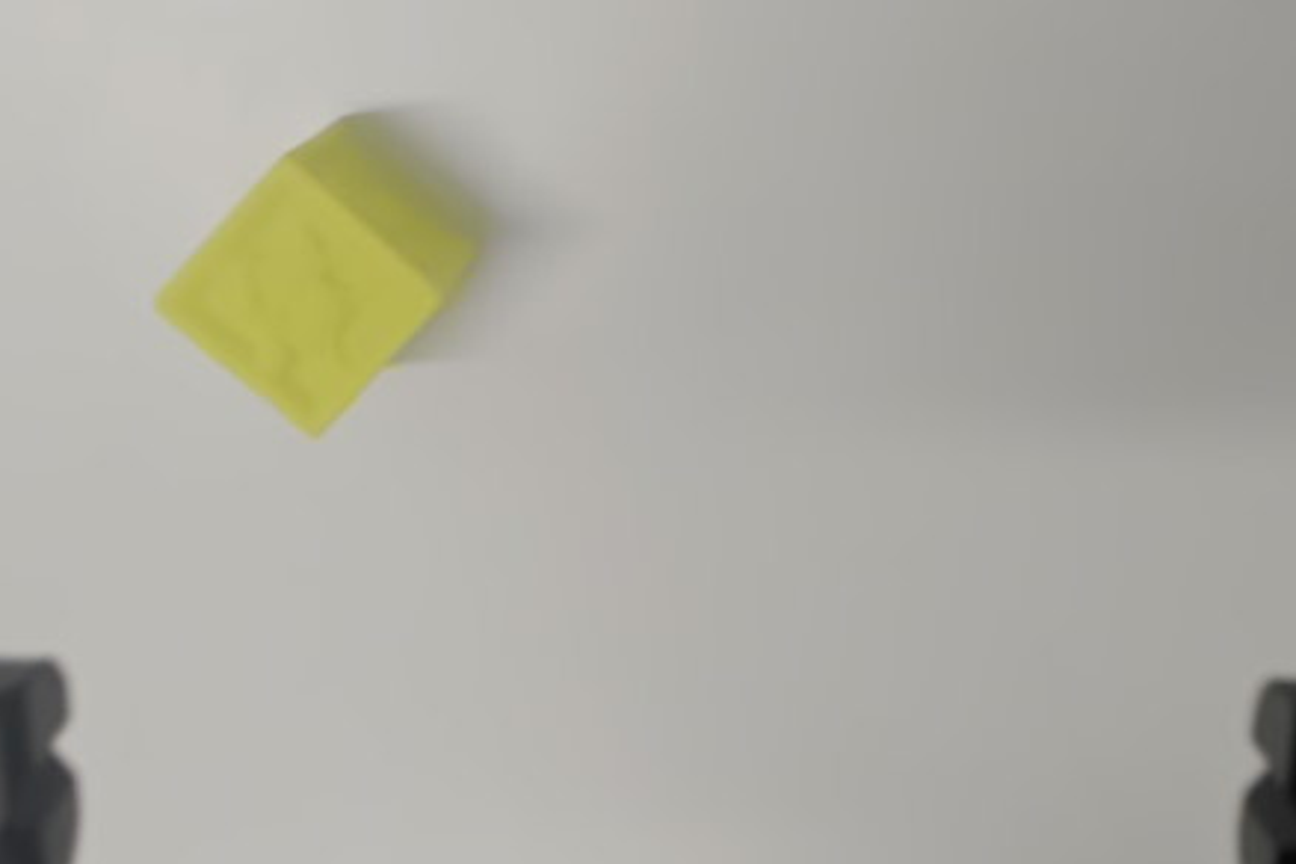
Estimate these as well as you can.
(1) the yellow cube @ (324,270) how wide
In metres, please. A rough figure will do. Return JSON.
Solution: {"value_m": 0.06}
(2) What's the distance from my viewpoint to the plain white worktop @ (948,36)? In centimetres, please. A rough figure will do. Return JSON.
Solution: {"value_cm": 41}
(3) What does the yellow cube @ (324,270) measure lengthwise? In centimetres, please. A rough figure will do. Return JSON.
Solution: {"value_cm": 8}
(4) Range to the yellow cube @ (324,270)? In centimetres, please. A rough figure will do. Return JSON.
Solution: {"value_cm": 38}
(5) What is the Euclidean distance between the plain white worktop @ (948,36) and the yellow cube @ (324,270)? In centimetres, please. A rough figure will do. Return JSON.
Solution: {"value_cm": 18}
